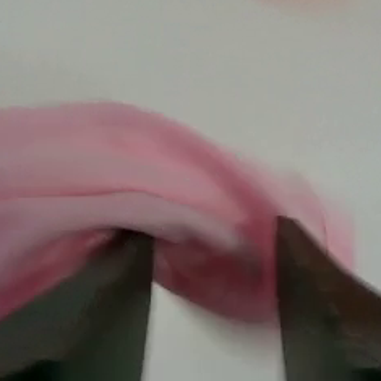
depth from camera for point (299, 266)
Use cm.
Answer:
~11.2 cm
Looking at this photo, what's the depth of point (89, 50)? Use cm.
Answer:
~36.8 cm
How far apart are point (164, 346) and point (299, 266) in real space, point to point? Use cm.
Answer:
~25.6 cm
